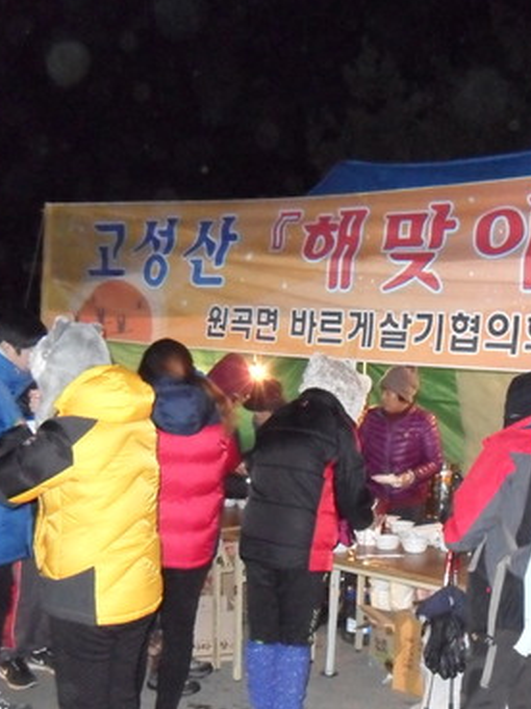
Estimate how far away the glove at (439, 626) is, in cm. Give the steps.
Endpoints: (444, 586), (446, 679)
True size ≈ 30.9 cm
Size in the image = √((446 - 444)² + (679 - 586)²) = 93 px
Focal length ≈ 930 px
Depth = focal length × true size / size in the image = 930 × 30.9 / 93 = 309.0 cm
